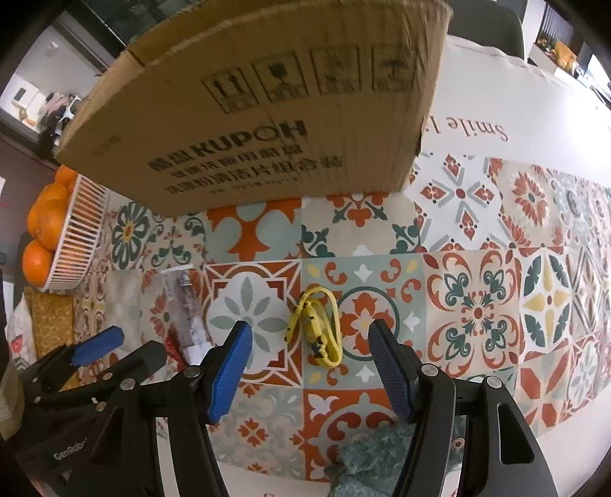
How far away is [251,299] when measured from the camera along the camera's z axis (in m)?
0.183

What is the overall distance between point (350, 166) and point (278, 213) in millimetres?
78

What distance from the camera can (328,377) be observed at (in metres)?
0.160

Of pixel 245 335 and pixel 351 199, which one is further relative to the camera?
pixel 351 199

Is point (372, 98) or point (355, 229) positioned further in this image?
point (355, 229)

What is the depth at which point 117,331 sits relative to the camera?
148mm

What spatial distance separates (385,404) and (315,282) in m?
0.109

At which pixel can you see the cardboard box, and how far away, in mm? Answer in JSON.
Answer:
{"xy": [267, 107], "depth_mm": 85}

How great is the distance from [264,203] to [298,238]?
4.6cm

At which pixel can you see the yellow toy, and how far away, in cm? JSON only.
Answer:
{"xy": [315, 328], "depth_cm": 14.6}

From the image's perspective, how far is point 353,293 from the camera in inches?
6.62

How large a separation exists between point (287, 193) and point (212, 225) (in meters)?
0.081

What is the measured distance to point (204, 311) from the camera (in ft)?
0.624

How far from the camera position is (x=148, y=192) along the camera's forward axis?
151 mm

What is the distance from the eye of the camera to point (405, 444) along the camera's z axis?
0.114 m

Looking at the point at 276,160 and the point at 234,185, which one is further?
the point at 234,185

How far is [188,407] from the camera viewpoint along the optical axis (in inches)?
2.27

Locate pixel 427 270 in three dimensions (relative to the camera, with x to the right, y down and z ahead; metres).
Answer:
(0.088, 0.005, 0.159)

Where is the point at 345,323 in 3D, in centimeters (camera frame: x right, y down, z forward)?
(2.6, 4.3, 16.5)
